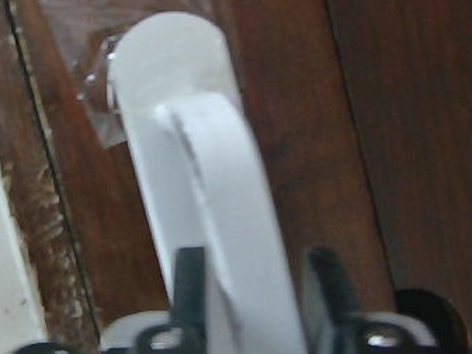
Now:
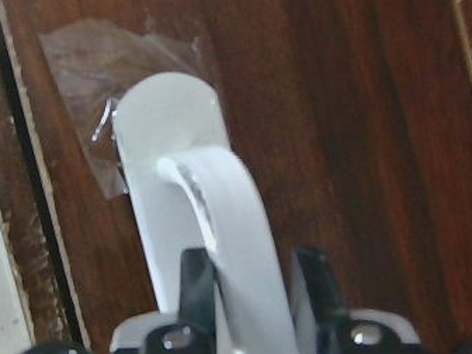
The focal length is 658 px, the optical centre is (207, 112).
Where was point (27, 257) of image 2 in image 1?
[35, 222]
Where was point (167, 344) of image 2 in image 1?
on the gripper
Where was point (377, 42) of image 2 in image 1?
out of view
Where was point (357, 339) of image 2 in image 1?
on the gripper
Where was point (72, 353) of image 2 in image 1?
on the gripper
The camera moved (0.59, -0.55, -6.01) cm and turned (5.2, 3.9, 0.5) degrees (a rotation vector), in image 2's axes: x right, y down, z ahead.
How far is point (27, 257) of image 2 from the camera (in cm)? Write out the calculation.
Same point in image 1: (35, 222)
Lens distortion: small
Corrected for the turn = (35, 222) rotated by (-5.2, -3.9, -0.5) degrees = (-17, 289)
Disparity in x = -17 − 27 = -44 px
Pixels from centre = -17 − 207 = -224 px
Depth = (focal length × move right − pixels from centre × move ahead) ÷ disparity = (658 × 0.59 − (-224) × (-6.01)) ÷ (-44) = (388.22 − 1346.24) ÷ (-44) = -958.02 ÷ (-44) = 21.8 cm
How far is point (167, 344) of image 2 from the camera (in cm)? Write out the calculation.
Same point in image 1: it moves with the camera, so can't triangulate
Estimated depth ≈ 10.7 cm
